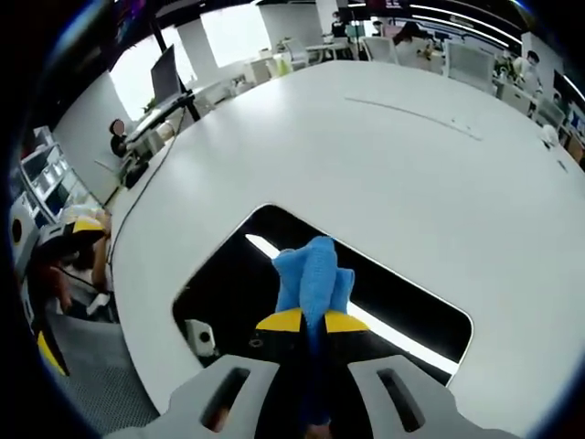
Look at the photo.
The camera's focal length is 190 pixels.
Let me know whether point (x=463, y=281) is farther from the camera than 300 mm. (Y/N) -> N
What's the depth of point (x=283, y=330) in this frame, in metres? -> 0.082 m
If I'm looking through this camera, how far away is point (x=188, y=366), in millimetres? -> 116 mm
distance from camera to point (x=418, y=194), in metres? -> 0.173 m
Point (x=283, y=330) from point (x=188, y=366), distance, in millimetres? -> 129 mm
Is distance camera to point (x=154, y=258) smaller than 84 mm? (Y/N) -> N
